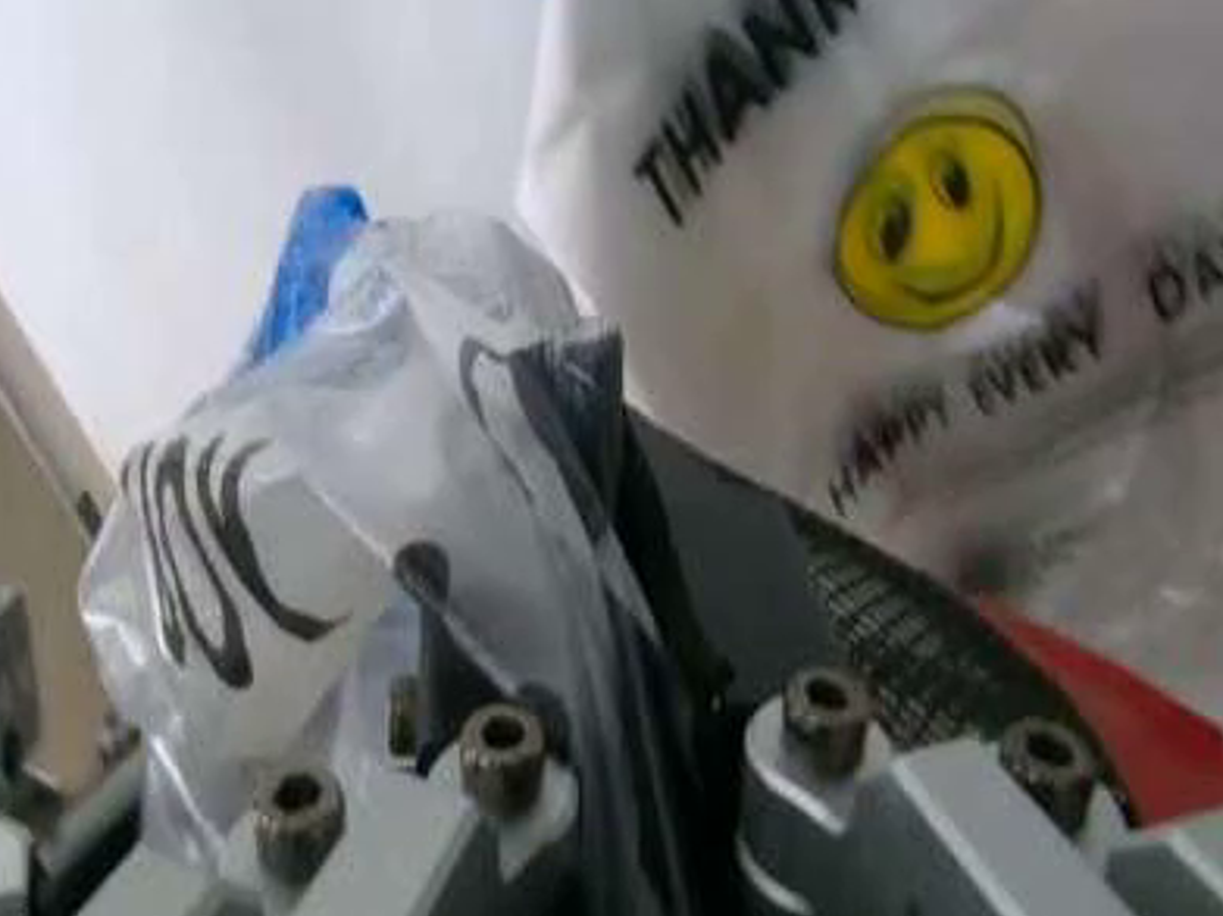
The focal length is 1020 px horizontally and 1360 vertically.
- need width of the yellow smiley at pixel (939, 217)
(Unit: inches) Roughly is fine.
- ~3 inches.
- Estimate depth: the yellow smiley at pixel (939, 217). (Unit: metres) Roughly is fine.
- ~0.39 metres.
